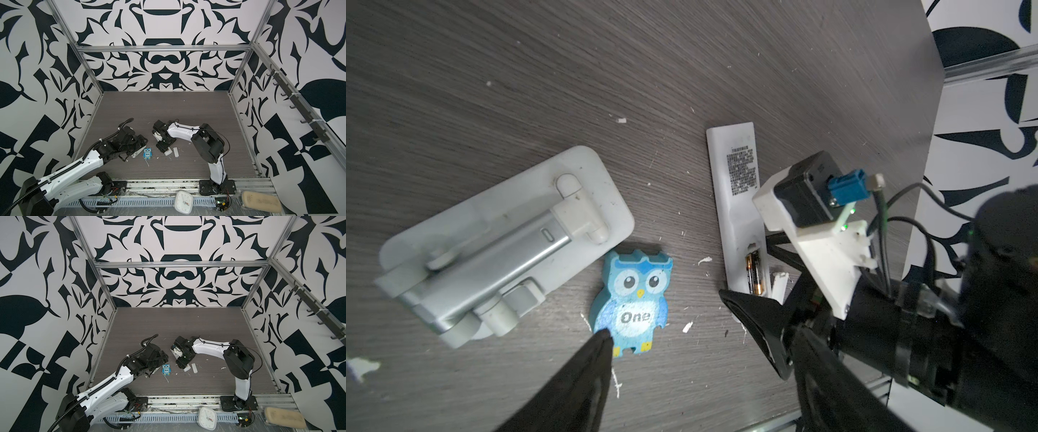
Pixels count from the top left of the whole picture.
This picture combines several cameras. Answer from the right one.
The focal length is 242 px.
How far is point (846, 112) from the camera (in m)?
0.349
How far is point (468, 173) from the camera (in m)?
0.132
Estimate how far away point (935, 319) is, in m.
0.139
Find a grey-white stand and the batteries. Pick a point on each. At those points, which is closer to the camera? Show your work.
Grey-white stand: at (503, 239), depth ≈ 12.6 cm
Batteries: at (753, 273), depth ≈ 24.0 cm
Depths: 12.6 < 24.0
Answer: grey-white stand
